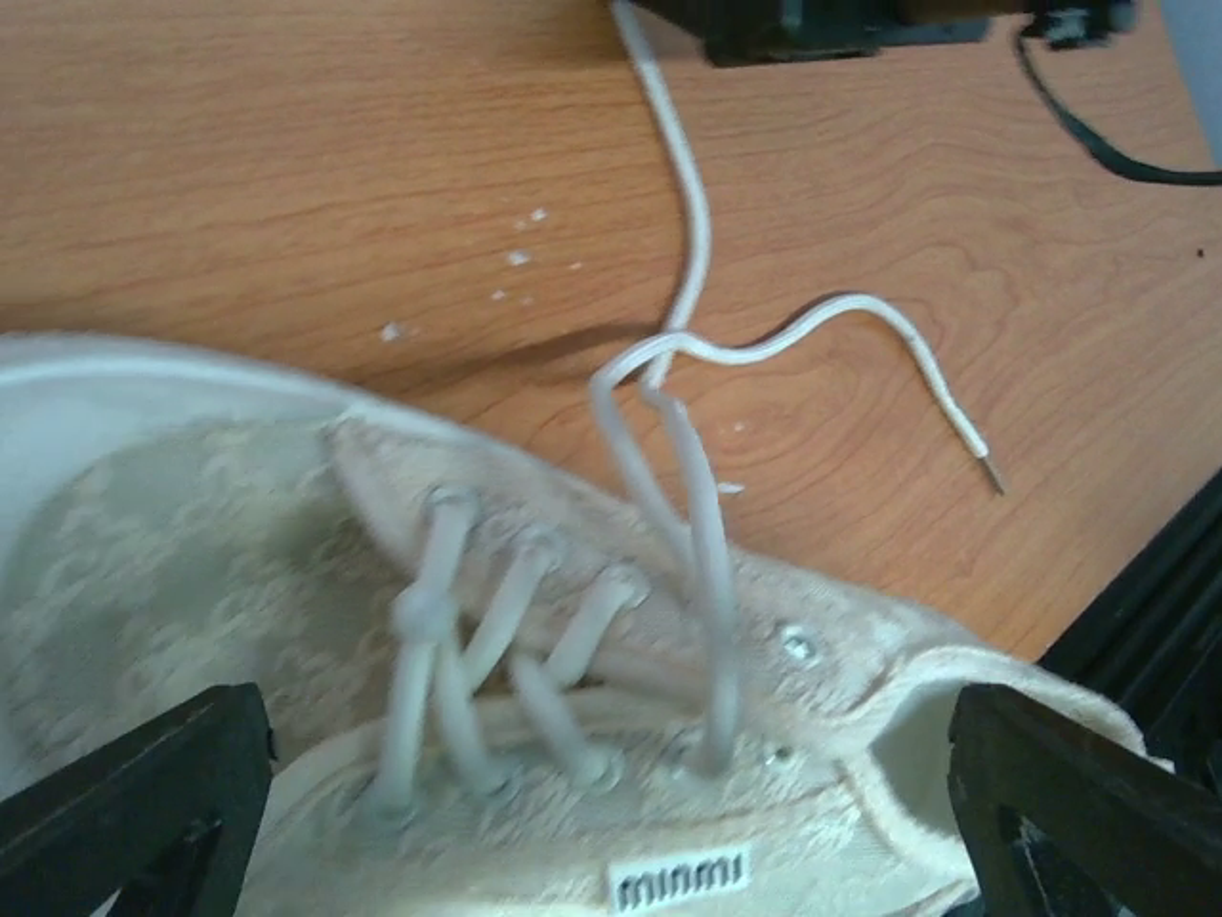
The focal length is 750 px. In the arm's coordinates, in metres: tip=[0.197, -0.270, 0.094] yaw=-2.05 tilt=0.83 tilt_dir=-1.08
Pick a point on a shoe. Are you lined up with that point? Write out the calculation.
Shoe: at (554, 705)
Spot straight below the gripper: (537, 716)
Gap right in the image ≈ 0.003 m
Gap up in the image ≈ 0.001 m
Image right, in the arm's axes = (cos(yaw), sin(yaw)) = (cos(-2.05), sin(-2.05)) = (-0.461, -0.887)
Image up, in the arm's axes = (-sin(yaw), cos(yaw)) = (0.887, -0.461)
Move = gap right × image right + gap up × image up = 0.003 × (-0.461, -0.887) + 0.001 × (0.887, -0.461) = (0.000, -0.003) m
New position = tip + move = (0.197, -0.270) + (0.000, -0.003) = (0.197, -0.273) m
Length of the move = √(0.000² + (-0.003)²) = 0.003 m
Lined up (within 0.02 m)? 0.003 < 0.02, so yes
